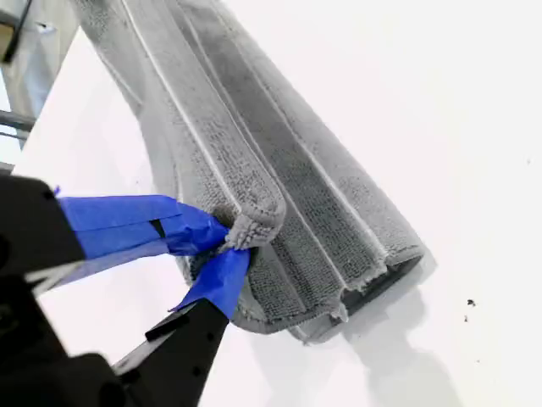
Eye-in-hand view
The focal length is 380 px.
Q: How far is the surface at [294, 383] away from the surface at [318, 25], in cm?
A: 25.1 cm.
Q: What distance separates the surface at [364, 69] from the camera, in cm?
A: 24.8 cm.
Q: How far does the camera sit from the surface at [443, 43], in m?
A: 0.219 m.
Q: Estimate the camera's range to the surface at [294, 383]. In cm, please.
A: 26.3 cm.
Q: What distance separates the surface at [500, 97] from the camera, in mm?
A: 197 mm.
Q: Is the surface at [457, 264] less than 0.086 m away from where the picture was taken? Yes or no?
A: No.
